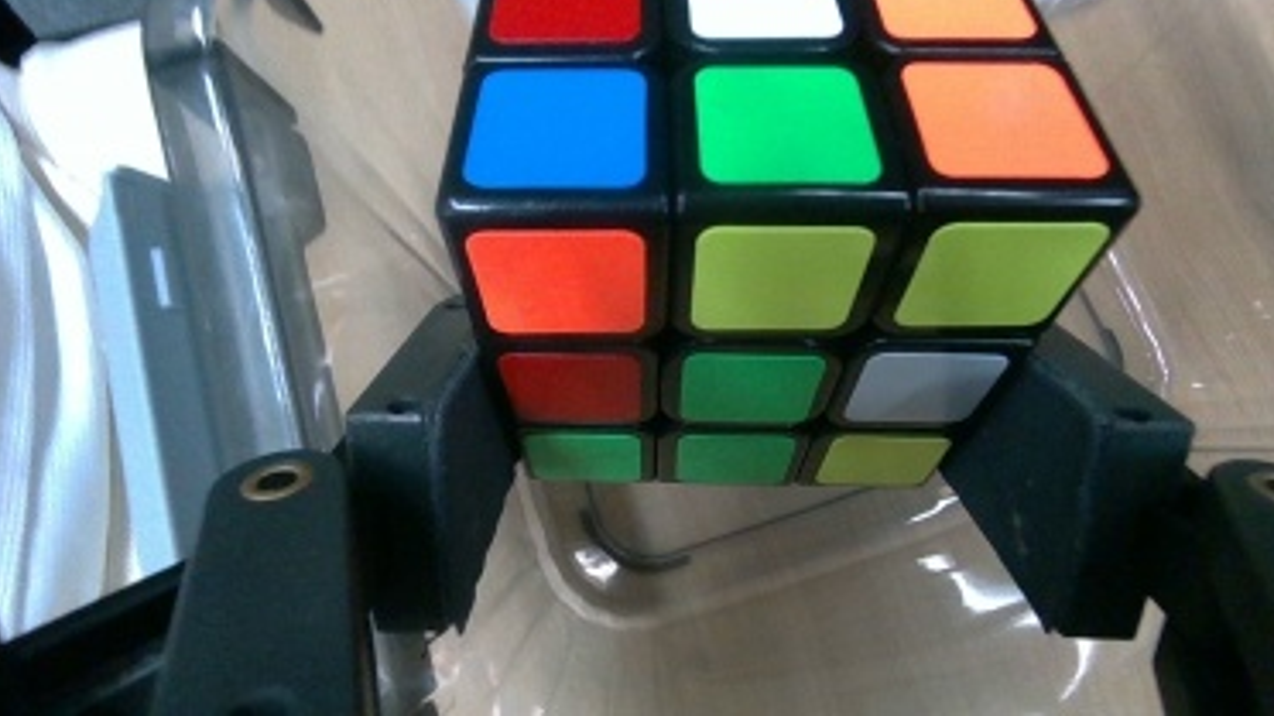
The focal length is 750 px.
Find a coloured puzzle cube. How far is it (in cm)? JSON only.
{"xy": [789, 200], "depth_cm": 6.2}
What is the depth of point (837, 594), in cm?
21.1
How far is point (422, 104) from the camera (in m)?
0.24
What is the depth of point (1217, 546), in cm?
6.0
